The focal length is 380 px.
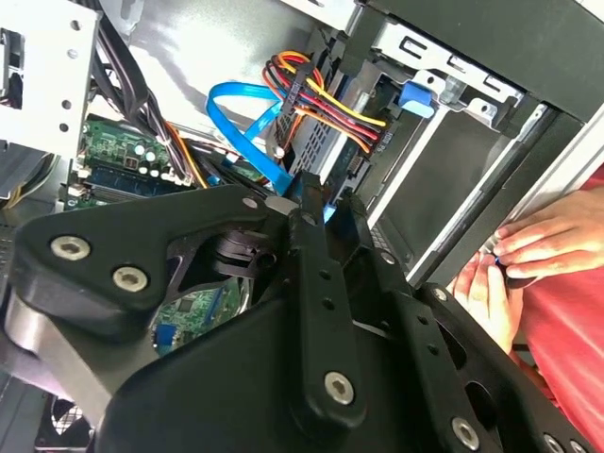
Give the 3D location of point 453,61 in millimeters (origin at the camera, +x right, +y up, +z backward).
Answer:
(66, 70, -159)

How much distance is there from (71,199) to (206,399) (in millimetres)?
328

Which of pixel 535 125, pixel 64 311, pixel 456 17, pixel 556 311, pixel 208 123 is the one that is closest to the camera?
pixel 64 311

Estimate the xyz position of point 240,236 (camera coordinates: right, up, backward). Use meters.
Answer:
(-0.018, -0.003, -0.110)

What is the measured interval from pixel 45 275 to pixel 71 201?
1.009 ft

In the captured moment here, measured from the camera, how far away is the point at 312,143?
0.23 m

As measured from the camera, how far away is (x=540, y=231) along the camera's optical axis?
0.42 m

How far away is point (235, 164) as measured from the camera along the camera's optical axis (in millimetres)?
291

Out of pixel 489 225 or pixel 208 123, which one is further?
pixel 208 123

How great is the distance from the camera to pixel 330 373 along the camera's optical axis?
6.4 cm

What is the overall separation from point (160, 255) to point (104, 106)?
0.871 feet

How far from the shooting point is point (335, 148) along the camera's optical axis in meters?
0.20

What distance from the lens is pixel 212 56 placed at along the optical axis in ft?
0.97

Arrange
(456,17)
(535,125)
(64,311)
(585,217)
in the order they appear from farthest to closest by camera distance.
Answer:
(585,217) → (535,125) → (456,17) → (64,311)

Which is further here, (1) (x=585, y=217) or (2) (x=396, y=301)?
(1) (x=585, y=217)

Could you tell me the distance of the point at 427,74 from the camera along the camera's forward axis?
0.17 metres

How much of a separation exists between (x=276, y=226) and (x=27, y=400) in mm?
363

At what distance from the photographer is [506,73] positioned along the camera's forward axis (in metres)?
0.16

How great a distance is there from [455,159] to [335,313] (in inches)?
7.95

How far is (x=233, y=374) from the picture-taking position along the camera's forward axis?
65 mm

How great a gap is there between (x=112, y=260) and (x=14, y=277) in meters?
0.01

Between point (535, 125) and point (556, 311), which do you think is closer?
point (535, 125)

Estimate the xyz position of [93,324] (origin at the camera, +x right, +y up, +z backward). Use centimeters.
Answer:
(-3.5, -1.7, -6.4)
